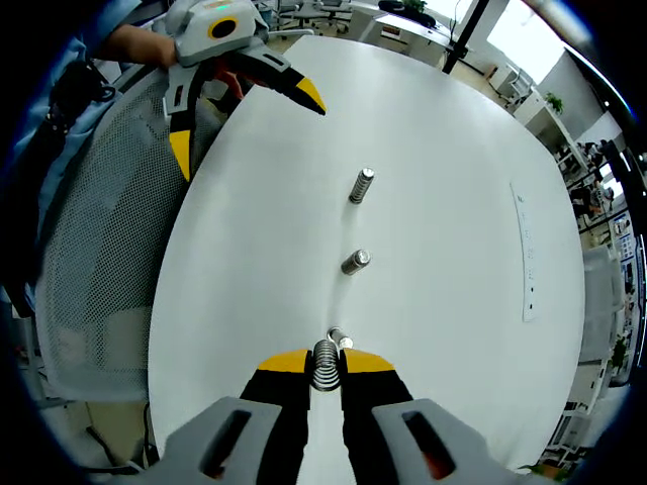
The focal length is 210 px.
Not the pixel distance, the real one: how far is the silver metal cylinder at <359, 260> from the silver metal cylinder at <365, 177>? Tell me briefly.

~84 mm

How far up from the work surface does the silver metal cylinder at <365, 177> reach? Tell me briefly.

It stands 58 mm high.

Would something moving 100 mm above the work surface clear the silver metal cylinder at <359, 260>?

yes

